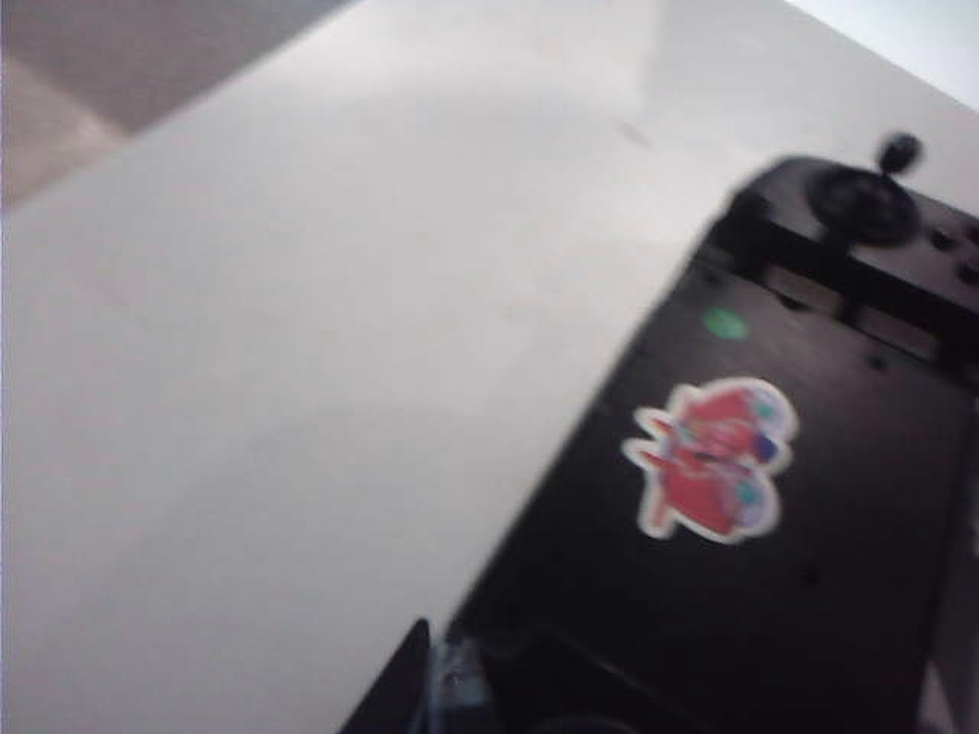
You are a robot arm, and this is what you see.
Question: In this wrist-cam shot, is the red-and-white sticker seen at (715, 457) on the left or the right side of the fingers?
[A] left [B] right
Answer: B

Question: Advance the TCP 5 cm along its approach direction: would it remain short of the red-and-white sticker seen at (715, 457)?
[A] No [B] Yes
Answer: B

